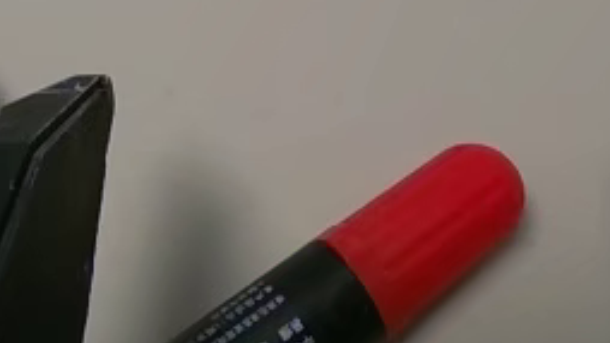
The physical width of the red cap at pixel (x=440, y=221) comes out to 0.6 in.
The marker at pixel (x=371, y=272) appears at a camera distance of 5.3 in.
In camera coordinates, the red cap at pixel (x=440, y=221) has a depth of 5.5 in.
